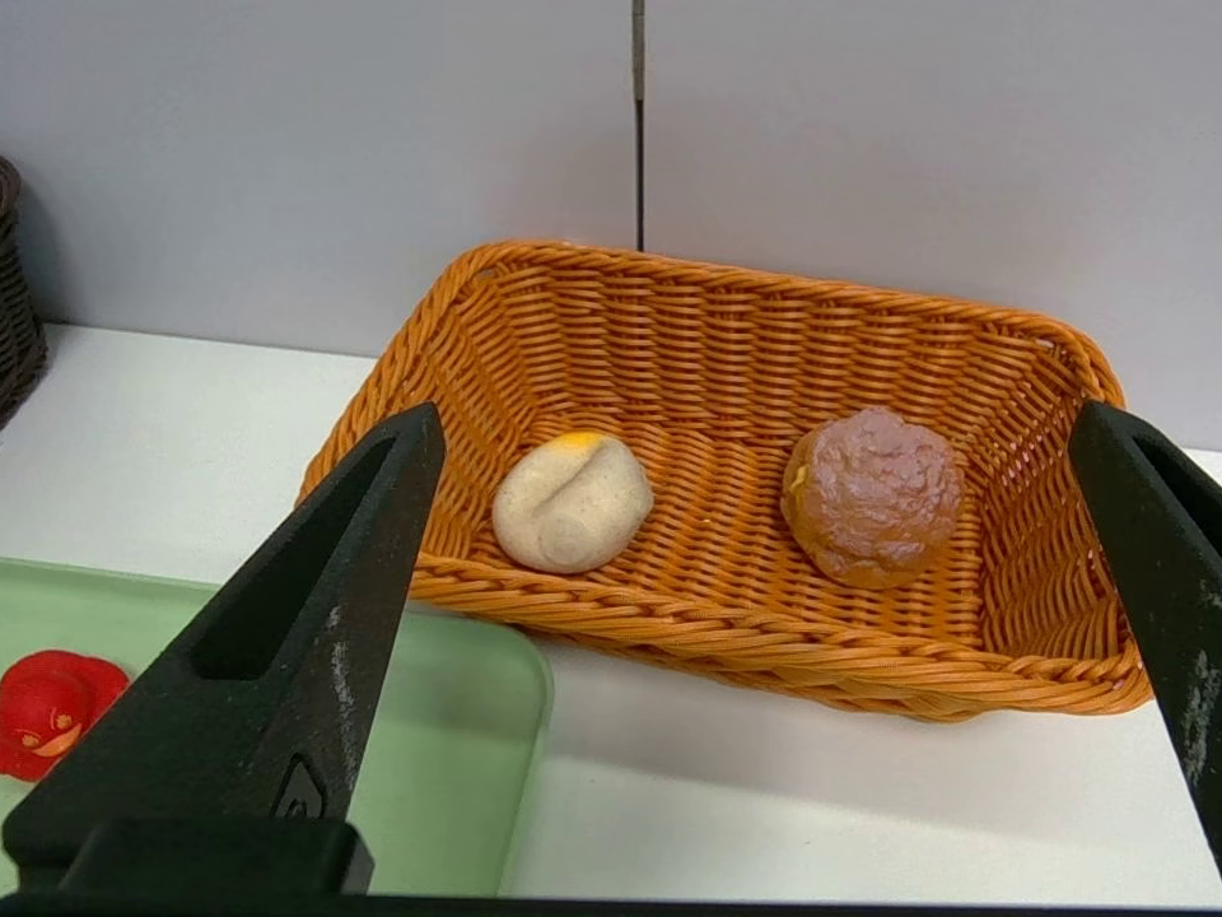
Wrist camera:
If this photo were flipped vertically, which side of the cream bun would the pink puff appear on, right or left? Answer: Right.
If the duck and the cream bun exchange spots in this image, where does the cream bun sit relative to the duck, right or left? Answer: Left.
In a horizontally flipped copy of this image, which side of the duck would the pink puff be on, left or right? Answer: Left.
